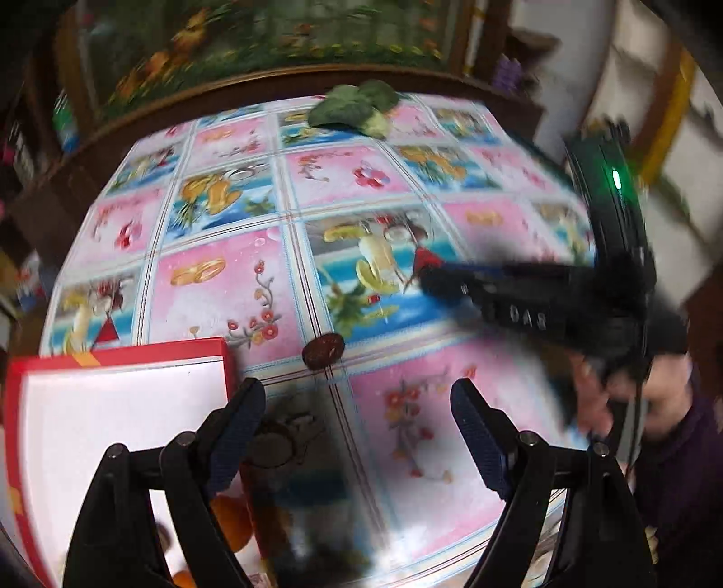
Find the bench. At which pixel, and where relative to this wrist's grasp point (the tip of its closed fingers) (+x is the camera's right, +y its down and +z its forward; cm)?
(217, 289), offset (-11.2, -4.8, 6.9)

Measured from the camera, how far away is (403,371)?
176 millimetres

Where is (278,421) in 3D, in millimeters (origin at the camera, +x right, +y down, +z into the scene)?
(-48, 69, 152)

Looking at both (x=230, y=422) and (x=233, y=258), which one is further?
(x=233, y=258)

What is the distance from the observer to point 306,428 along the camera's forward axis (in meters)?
0.151

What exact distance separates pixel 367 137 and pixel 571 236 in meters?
0.323

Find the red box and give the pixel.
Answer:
(116, 407)

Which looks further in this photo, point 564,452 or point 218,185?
point 218,185

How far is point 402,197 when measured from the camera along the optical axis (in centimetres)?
27.4

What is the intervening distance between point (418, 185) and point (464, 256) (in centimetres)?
11.1

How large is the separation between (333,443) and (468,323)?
12.9 cm

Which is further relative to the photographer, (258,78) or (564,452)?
(258,78)

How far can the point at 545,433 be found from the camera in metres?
0.151

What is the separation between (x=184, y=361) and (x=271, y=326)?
6.7 centimetres

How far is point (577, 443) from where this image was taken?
14.4 cm

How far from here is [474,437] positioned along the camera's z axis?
8.4cm

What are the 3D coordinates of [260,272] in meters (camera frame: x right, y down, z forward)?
(-0.078, -0.027, 0.211)

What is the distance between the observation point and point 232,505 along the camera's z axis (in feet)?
0.384

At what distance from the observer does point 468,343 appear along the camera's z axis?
18.9cm
